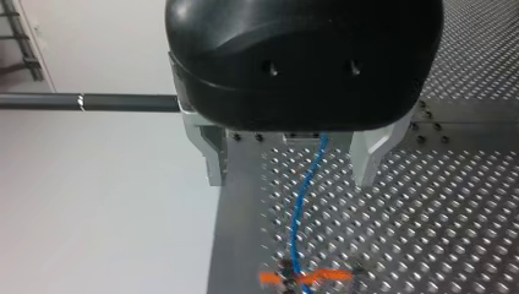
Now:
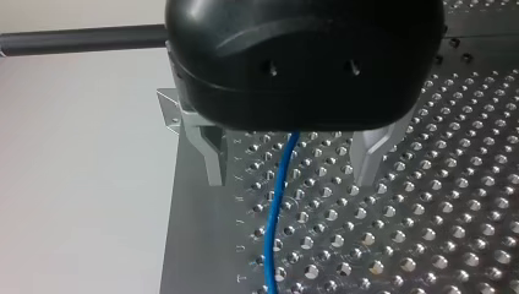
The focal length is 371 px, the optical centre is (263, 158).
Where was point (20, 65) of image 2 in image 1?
[96, 119]
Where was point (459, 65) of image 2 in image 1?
[439, 144]
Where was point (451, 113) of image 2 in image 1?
[427, 180]
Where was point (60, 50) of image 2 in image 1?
[128, 110]
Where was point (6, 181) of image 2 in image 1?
[86, 206]
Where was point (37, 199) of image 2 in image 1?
[109, 221]
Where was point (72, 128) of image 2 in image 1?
[137, 170]
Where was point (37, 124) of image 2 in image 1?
[110, 165]
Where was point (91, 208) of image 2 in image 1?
[149, 231]
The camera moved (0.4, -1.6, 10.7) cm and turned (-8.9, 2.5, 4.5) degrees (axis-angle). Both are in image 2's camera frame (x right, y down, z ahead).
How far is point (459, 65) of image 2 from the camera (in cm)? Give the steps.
Same point in image 1: (439, 144)
Lens distortion: small
Corrected for the turn = (439, 144) rotated by (8.9, -2.5, -4.5) degrees = (419, 73)
Parallax in x = 419 - 459 = -40 px
Pixels from centre = 419 - 263 = 156 px
Depth = (focal length * move right - pixels from centre * move ahead) / parallax = (371 * 0.4 - 156 * 10.7) / (-40) = (148.4 - 1669.2) / (-40) = -1520.8 / (-40) = 38.0 cm
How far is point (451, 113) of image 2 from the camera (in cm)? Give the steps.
Same point in image 1: (427, 180)
Lens distortion: small
Corrected for the turn = (427, 180) rotated by (8.9, -2.5, -4.5) degrees = (408, 110)
Parallax in x = 408 - 451 = -43 px
Pixels from centre = 408 - 263 = 145 px
Depth = (focal length * move right - pixels from centre * move ahead) / parallax = (371 * 0.4 - 145 * 10.7) / (-43) = (148.4 - 1551.5) / (-43) = -1403.1 / (-43) = 32.6 cm
